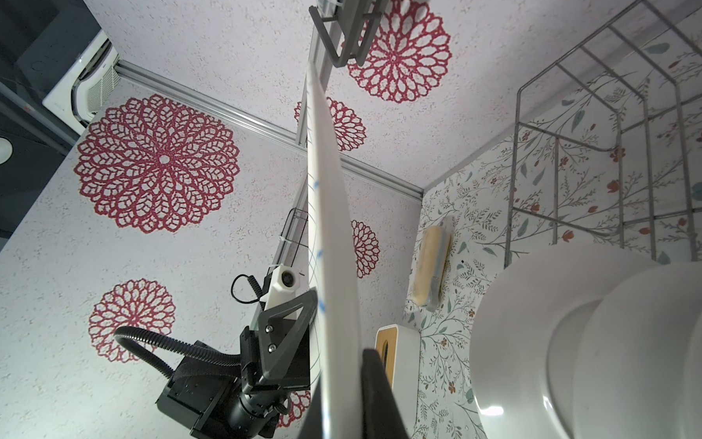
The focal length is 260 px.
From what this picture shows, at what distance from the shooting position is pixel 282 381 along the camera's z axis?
0.894 feet

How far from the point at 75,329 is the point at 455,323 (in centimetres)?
81.8

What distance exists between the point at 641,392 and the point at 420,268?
0.475m

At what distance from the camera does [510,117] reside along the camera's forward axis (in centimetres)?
54.5

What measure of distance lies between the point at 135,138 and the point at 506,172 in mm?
916

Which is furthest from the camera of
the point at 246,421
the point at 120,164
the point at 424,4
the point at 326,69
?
the point at 120,164

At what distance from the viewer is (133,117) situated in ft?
2.374

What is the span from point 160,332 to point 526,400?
2.421 ft

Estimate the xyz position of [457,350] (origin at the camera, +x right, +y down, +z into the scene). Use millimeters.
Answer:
(196, 225, 483)

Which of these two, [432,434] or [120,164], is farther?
[120,164]

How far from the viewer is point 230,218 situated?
729 mm

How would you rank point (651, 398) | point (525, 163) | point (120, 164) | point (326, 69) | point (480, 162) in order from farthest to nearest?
point (120, 164) > point (480, 162) > point (326, 69) > point (525, 163) > point (651, 398)

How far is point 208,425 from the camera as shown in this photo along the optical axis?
30.8 centimetres

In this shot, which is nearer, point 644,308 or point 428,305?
point 644,308

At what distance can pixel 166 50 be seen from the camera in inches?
25.26

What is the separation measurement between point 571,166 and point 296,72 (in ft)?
1.809

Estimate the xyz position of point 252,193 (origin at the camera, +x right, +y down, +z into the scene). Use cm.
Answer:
(-28.4, -7.2, 76.2)

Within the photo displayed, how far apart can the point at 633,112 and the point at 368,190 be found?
630 millimetres

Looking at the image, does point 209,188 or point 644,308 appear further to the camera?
point 209,188

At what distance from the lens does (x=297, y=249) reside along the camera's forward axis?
2.418 feet

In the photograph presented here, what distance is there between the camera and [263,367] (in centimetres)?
26.1

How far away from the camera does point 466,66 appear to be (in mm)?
479

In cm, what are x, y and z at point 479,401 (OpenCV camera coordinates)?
(9.9, 13.1, 20.3)
